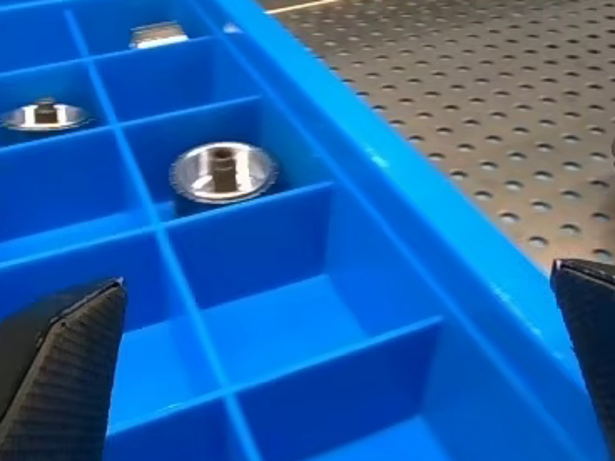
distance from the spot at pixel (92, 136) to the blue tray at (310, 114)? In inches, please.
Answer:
That's roughly 2.8 inches.
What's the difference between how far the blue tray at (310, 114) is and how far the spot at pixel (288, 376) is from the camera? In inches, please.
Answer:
2.4 inches, approximately.
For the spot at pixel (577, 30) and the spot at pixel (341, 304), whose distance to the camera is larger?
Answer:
The spot at pixel (577, 30), by depth.
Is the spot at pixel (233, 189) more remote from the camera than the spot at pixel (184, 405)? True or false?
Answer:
True.
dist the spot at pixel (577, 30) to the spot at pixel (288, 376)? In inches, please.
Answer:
13.1 inches or so.
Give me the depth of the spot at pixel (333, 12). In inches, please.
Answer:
Depth: 16.2 inches.
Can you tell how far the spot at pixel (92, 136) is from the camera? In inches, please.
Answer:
That's 8.4 inches.
